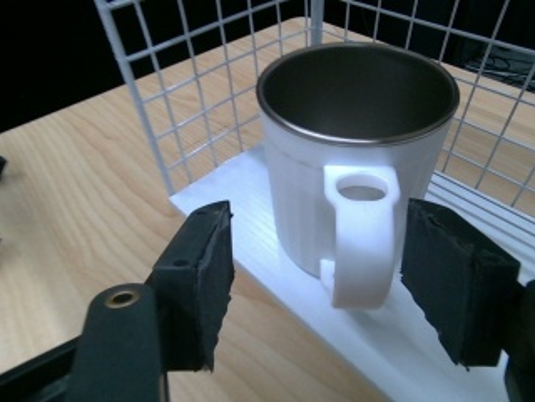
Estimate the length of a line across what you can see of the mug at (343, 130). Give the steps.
Physical size ≈ 12.7 cm
Edges: (296, 264), (375, 43)
Size in pixels = √((375 - 296)² + (264 - 43)²) = 235 px
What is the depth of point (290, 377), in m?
0.187
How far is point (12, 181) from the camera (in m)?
0.304
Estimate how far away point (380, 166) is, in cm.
14.7
